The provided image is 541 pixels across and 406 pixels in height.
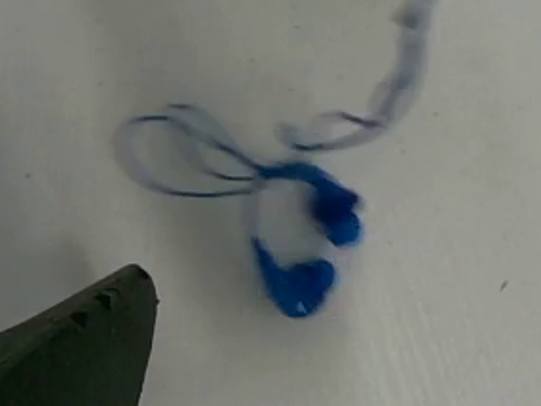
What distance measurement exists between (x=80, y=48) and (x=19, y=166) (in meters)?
0.04

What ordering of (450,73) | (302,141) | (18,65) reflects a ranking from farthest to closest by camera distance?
(450,73) → (302,141) → (18,65)

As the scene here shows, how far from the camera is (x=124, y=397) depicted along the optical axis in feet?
0.45

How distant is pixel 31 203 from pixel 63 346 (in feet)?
0.35

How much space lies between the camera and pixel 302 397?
9.21 inches

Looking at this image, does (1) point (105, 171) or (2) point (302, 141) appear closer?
(1) point (105, 171)

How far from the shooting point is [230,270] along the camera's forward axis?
229 mm

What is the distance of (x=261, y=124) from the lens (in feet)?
0.77

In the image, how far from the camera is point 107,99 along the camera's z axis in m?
0.22

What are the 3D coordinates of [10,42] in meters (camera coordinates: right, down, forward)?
(-0.069, -0.044, 0.213)

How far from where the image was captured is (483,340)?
25.8cm

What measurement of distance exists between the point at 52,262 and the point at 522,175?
0.539 feet

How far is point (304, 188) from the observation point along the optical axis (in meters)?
0.24

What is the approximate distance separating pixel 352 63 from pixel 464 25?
5.0 centimetres

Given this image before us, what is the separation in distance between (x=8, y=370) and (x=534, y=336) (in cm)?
21.2

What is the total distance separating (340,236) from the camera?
24.1 centimetres

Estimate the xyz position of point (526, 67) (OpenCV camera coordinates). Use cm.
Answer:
(9.8, -5.2, 27.4)

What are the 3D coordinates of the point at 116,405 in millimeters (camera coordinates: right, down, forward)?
(-26, 34, 135)

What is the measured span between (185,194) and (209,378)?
0.05 meters

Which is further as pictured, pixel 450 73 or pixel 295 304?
pixel 450 73

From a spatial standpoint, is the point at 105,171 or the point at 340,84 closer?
the point at 105,171

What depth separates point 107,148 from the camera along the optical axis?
8.65 inches

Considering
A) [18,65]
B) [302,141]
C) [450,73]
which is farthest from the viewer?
[450,73]
